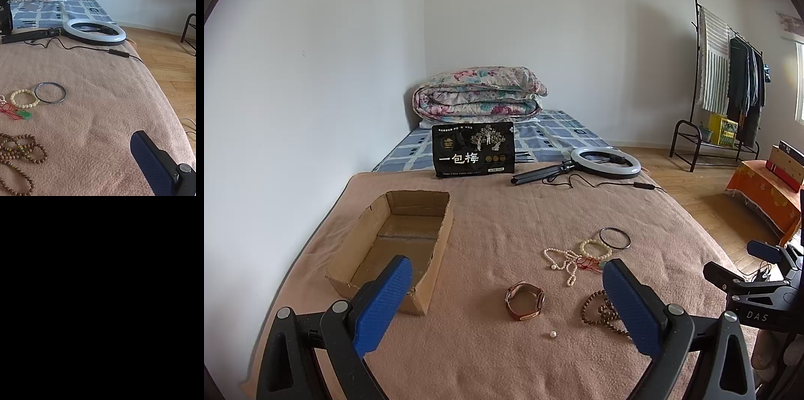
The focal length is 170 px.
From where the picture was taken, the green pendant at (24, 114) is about 31 centimetres away.
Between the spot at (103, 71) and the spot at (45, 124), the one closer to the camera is the spot at (45, 124).
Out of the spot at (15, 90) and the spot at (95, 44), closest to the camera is the spot at (15, 90).
